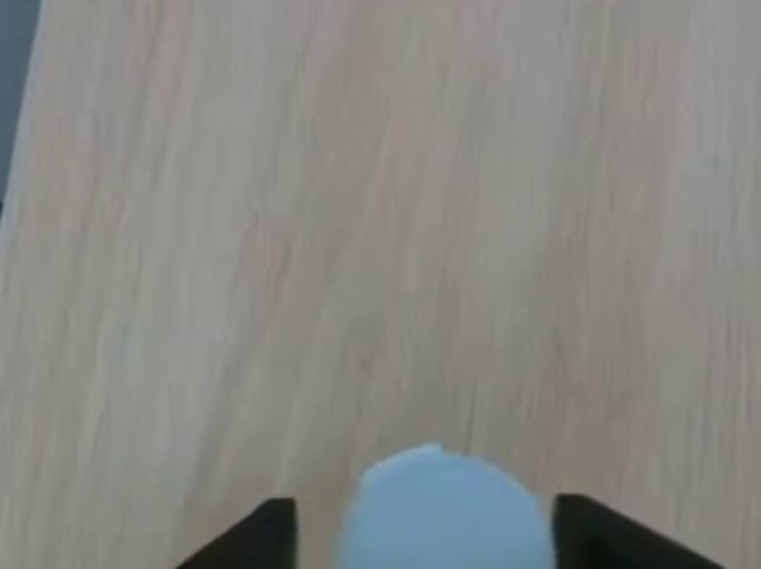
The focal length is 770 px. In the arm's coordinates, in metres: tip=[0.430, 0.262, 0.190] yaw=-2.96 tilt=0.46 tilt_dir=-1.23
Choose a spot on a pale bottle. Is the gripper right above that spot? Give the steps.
Pale bottle: at (446, 560)
Where the gripper would land: (424, 533)
Offset right in the image: about 0.003 m
Offset up in the image: about -0.002 m
Image right, in the arm's axes = (cos(yaw), sin(yaw)) = (cos(-2.96), sin(-2.96)) = (-0.984, -0.181)
Image up, in the arm's axes = (-sin(yaw), cos(yaw)) = (0.181, -0.984)
Move = offset right * image right + offset up * image up = 0.003 * (-0.984, -0.181) + (-0.002) * (0.181, -0.984) = (-0.003, 0.001) m
Target = tip + move = (0.430, 0.262) + (-0.003, 0.001) = (0.427, 0.263) m
Length of the move = sqrt((-0.003)^2 + 0.001^2) = 0.003 m
Lined up (within 0.02 m)? 0.003 < 0.02, so yes
